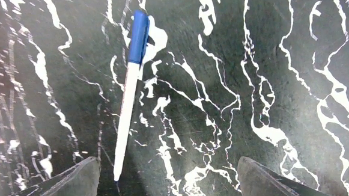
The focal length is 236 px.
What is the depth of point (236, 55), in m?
0.203
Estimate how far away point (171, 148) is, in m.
0.234
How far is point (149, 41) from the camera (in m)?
0.217
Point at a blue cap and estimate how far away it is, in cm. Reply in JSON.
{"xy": [138, 38], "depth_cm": 21.3}
